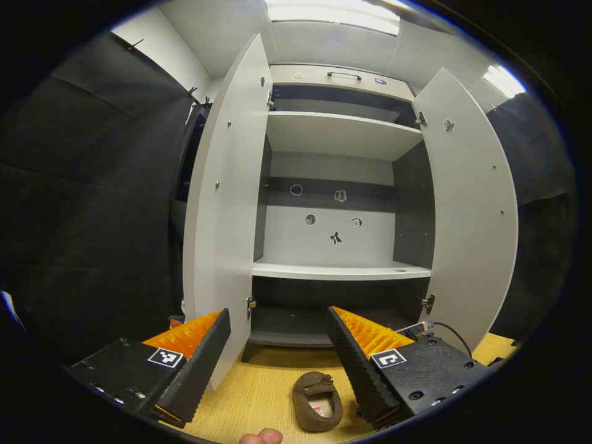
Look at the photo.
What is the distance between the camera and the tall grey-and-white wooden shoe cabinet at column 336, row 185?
29.2in

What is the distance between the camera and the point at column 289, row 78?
21.4in

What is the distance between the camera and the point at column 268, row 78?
18.3in

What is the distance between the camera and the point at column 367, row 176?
29.0in

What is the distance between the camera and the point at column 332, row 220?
29.2in

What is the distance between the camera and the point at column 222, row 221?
9.8in

